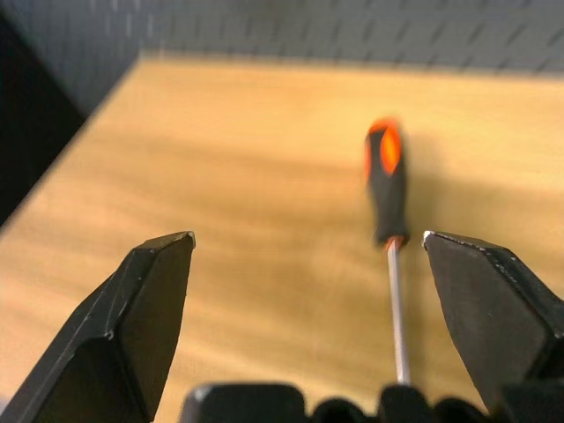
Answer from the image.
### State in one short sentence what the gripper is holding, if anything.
The gripper does not appear to be holding anything.

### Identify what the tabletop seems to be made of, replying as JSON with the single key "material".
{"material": "wood"}

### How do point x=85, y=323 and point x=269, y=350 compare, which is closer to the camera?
point x=85, y=323

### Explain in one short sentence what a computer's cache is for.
A cache keeps frequently used data close at hand so that it can be accessed faster.

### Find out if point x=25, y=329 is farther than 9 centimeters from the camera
yes

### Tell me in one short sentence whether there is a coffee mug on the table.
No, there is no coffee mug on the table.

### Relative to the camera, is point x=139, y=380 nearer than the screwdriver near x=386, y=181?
yes

